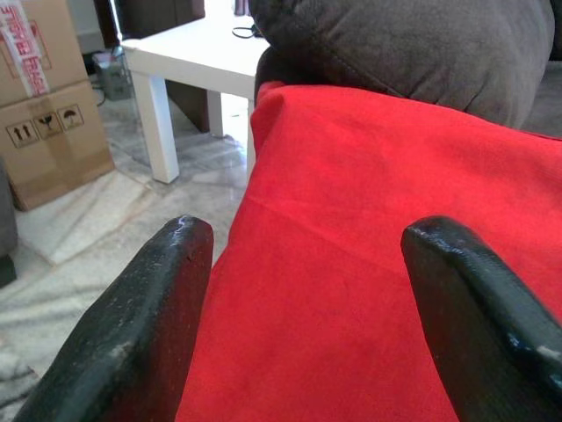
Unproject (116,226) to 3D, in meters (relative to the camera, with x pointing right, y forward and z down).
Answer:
(-0.389, 0.814, 0.036)

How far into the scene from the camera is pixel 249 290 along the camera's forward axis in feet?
0.903

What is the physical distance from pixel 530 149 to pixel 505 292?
0.209 meters

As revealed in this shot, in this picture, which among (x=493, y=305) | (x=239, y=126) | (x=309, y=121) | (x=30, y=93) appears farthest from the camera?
(x=239, y=126)

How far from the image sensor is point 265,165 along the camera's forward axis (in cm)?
29.8

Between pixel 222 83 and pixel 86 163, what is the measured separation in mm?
454

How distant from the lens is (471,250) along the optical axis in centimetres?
7.6

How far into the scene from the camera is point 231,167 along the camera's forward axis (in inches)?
39.24

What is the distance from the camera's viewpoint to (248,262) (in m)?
0.283

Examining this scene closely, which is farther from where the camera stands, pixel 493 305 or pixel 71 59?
pixel 71 59

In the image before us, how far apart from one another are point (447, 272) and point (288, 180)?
8.27 inches

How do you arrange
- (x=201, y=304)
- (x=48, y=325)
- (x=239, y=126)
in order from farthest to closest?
1. (x=239, y=126)
2. (x=48, y=325)
3. (x=201, y=304)

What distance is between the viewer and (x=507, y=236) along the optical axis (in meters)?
0.207

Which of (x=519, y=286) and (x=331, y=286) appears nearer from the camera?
(x=519, y=286)

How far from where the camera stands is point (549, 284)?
192 millimetres

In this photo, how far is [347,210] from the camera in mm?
251

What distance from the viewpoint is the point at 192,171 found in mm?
972

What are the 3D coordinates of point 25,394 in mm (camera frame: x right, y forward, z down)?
(-400, 542, 283)

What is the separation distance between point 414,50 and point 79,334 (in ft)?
0.905

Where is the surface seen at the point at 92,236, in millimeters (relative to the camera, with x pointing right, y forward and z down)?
(-431, 789, 57)

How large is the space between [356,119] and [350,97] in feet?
0.073

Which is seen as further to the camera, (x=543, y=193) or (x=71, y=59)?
(x=71, y=59)

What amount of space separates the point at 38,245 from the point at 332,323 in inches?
30.49
